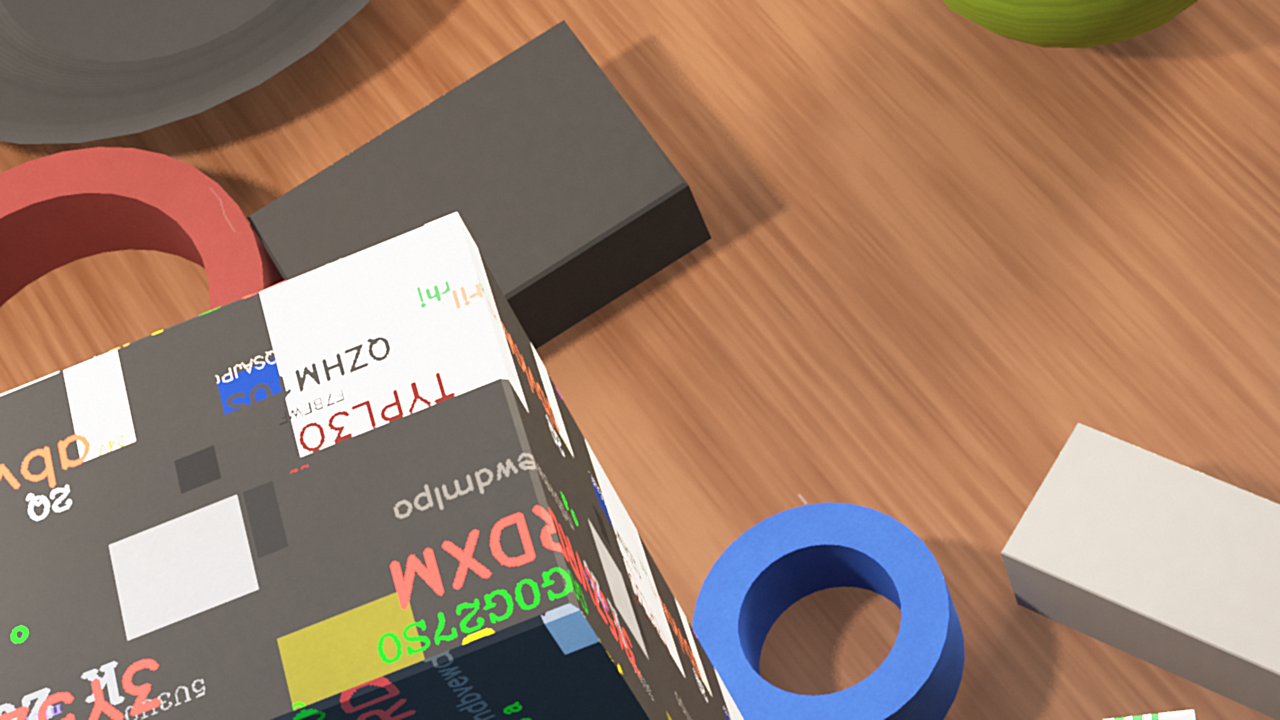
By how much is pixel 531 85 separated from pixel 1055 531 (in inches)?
6.50

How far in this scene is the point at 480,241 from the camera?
0.589 m

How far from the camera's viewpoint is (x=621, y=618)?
1.101 feet

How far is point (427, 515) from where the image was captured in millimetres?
309

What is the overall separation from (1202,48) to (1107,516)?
5.05 inches

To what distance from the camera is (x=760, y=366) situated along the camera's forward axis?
581 millimetres

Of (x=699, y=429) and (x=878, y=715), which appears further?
(x=699, y=429)

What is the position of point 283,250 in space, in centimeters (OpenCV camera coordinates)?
(-7.8, -2.4, 60.2)

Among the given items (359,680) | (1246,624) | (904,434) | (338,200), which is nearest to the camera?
(359,680)

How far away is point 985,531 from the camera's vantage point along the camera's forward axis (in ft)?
1.797

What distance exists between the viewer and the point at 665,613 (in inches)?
15.54

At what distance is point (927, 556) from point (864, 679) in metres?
0.028

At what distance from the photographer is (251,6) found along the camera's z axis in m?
0.667

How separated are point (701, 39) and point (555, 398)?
0.929 ft

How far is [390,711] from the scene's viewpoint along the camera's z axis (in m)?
0.305

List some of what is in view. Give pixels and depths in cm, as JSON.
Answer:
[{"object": "box", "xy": [513, 184], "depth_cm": 59.5}]

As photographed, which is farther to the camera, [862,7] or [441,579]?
[862,7]

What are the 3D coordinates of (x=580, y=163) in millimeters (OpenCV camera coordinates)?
(-13, -43, 593)
